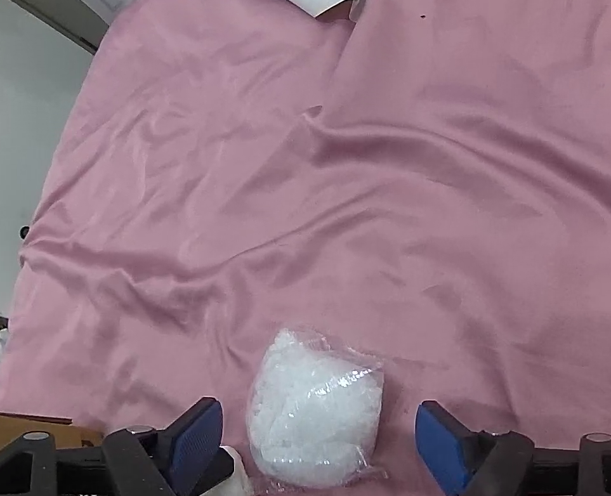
Question: How much distance separates the camera from the crinkly bag at 315,412? Reply in plain English.
Answer: The scene depth at the crinkly bag at 315,412 is 165mm.

Question: Can you tell how far point 455,148 is from the camera? Reply in plain English.
Answer: Point 455,148 appears at a camera distance of 201mm.

Question: Let me know the depth of point 54,407. Reply in plain English.
Answer: Point 54,407 is at a depth of 326mm.

Question: Would you say point 72,54 is behind point 334,470, depth-wise, from the camera's view? Reply YES or NO.
Answer: YES

Question: Is distance camera to point 492,422 smaller than 70mm? Reply YES or NO.
Answer: NO

